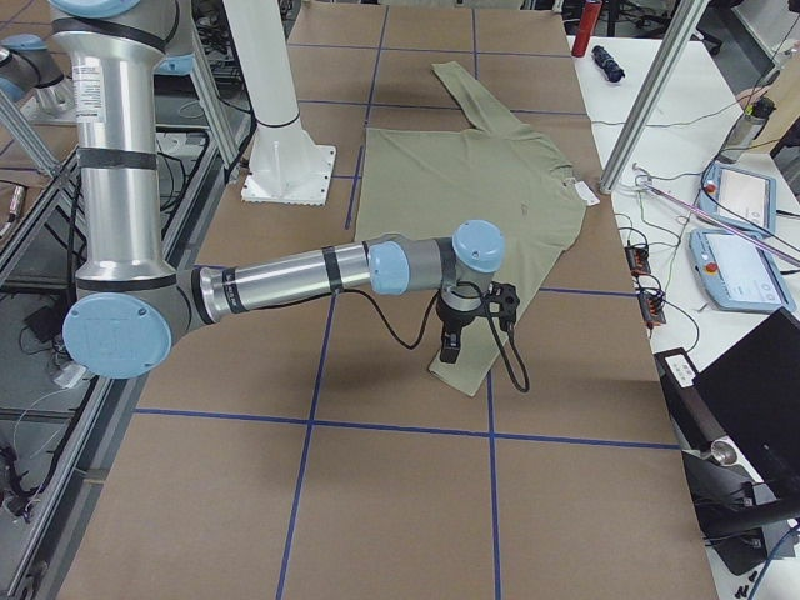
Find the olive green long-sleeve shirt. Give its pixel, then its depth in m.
(503, 170), 1.500 m
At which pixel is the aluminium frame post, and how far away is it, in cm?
(685, 23), 102.3 cm
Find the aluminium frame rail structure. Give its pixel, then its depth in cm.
(60, 428), 172.7 cm
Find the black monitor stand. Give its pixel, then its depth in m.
(734, 516), 0.907 m
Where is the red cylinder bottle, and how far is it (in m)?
(589, 18), 1.975 m
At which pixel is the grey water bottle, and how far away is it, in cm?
(756, 114), 155.8 cm
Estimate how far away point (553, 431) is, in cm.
100.8
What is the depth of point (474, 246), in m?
0.64
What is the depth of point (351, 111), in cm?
168.8
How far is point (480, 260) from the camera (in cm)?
64.2
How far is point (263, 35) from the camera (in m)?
1.08
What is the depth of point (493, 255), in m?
0.64
